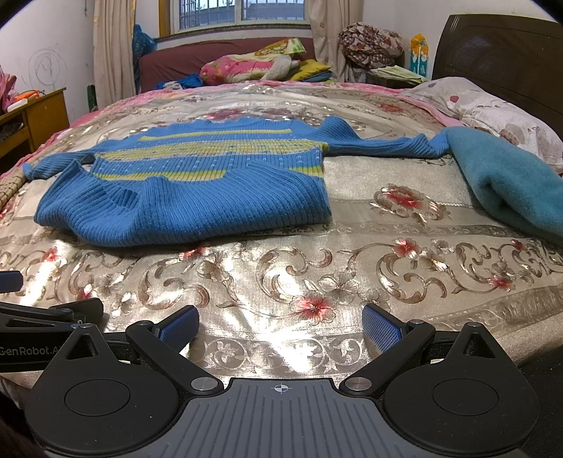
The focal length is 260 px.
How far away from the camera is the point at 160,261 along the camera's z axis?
19.9 centimetres

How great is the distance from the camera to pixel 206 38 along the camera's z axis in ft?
5.719

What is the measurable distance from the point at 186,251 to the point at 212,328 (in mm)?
79

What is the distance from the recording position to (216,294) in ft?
0.576

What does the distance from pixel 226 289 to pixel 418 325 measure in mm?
132

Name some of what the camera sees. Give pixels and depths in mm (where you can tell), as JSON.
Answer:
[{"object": "floral satin bedspread", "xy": [352, 275], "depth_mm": 191}, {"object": "teal fleece cloth", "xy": [507, 183]}, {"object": "pillow", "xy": [493, 113]}]

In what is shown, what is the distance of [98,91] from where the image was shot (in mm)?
1611

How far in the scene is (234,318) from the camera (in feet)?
0.531

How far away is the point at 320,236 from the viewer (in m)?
0.225

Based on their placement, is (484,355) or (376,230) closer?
(484,355)

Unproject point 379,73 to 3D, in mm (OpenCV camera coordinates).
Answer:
(657, -1157, 1415)

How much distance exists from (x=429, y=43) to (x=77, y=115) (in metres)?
2.973

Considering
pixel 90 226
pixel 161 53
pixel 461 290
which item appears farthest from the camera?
pixel 161 53

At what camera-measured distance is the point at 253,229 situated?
21.9 cm

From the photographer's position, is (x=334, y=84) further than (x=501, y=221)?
Yes

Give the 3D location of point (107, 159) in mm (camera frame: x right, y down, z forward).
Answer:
(-276, -133, 329)

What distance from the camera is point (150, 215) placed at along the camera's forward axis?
0.633 ft

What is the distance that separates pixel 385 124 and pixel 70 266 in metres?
0.670
